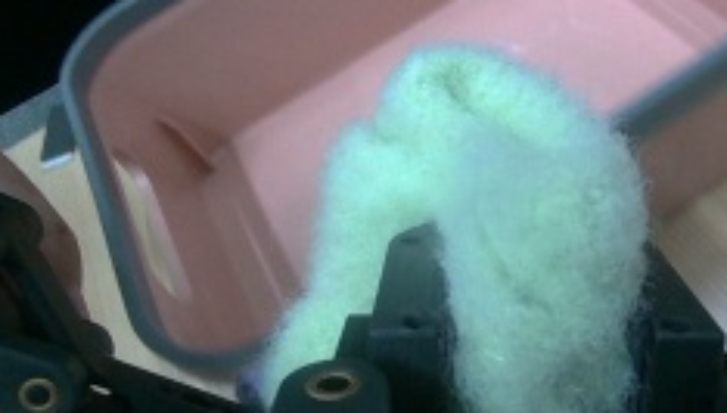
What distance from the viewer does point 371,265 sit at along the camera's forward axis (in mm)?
94

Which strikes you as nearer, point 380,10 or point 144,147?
point 144,147

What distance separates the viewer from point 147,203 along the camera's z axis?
0.940ft

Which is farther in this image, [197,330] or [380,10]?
[380,10]

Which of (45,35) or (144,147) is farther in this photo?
(45,35)

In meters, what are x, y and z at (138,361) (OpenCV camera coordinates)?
(-0.098, 0.069, 0.310)

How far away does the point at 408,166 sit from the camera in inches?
3.62

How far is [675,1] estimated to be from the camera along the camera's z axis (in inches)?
12.13

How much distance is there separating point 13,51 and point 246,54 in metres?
1.00

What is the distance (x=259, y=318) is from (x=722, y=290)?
18.6 centimetres

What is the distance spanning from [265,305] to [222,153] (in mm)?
97

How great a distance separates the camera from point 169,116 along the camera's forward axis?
333mm

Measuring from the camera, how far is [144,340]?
0.20 meters

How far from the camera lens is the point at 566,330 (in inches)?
2.96

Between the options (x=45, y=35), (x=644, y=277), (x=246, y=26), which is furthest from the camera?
(x=45, y=35)

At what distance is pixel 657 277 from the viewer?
0.08 meters

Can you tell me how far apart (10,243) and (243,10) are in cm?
25.5

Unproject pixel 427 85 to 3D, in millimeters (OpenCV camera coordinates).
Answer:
(9, -16, 91)

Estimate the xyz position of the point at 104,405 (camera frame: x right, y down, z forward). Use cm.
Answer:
(-3.3, 2.6, 9.0)

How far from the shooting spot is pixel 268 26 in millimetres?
332

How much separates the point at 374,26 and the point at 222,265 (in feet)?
0.47

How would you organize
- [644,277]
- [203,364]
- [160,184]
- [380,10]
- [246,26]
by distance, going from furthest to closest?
[380,10], [246,26], [160,184], [203,364], [644,277]

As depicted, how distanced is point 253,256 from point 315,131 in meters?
0.07
